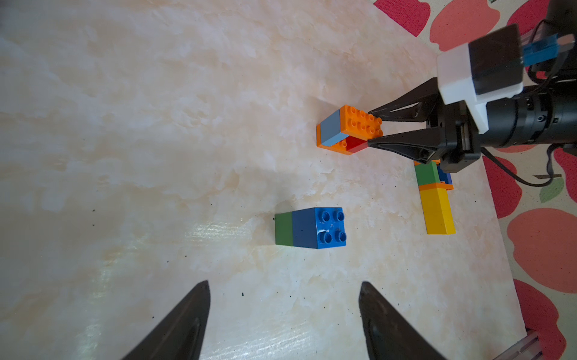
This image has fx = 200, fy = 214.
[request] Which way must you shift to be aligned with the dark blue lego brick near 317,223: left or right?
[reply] That's right.
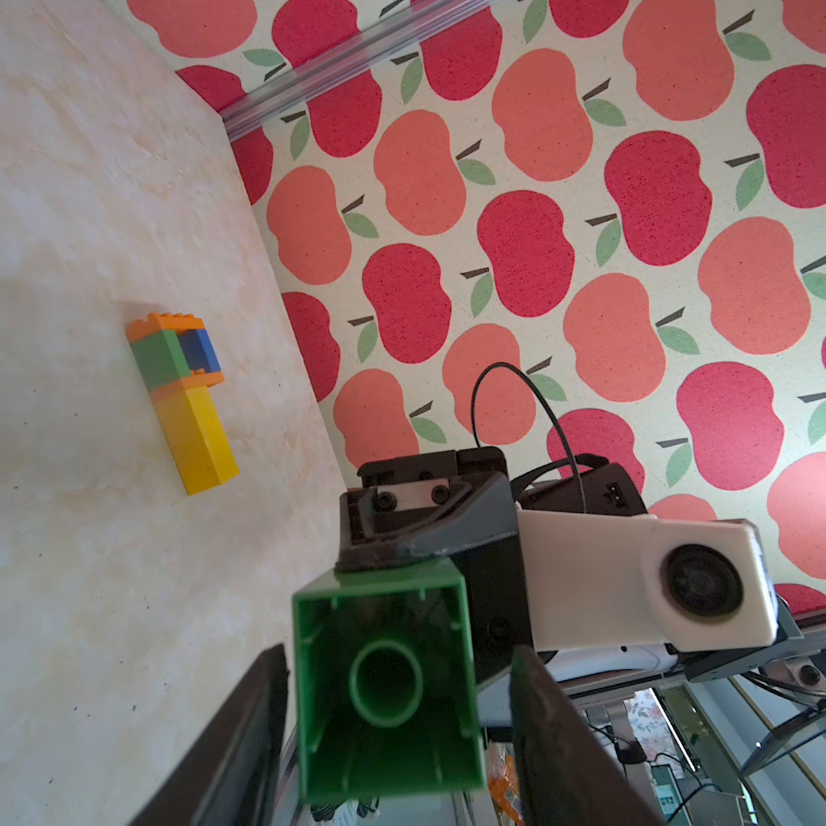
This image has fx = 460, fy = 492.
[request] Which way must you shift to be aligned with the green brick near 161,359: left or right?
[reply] That's left.
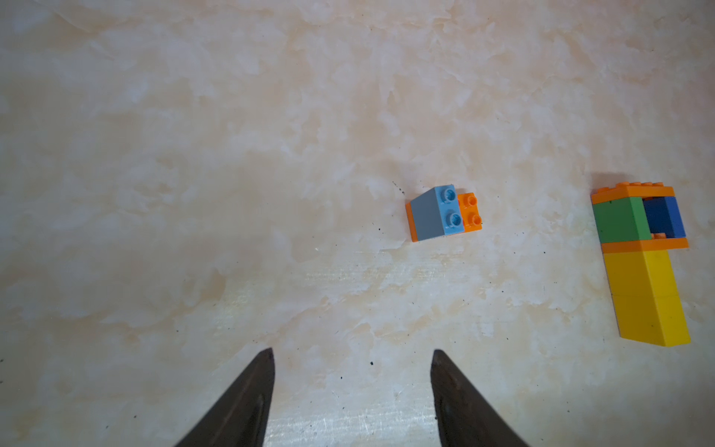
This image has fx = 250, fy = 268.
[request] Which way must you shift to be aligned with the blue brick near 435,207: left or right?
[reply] That's right.
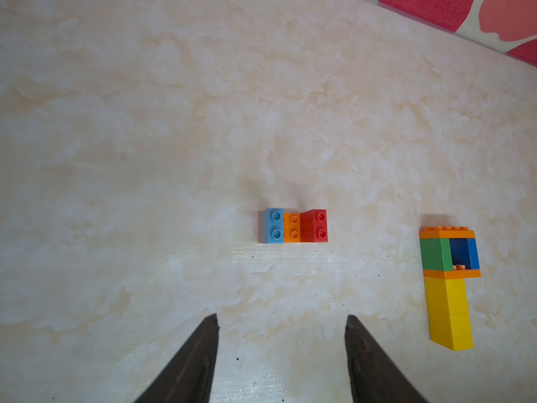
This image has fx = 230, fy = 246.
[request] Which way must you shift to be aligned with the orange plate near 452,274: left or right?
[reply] That's right.
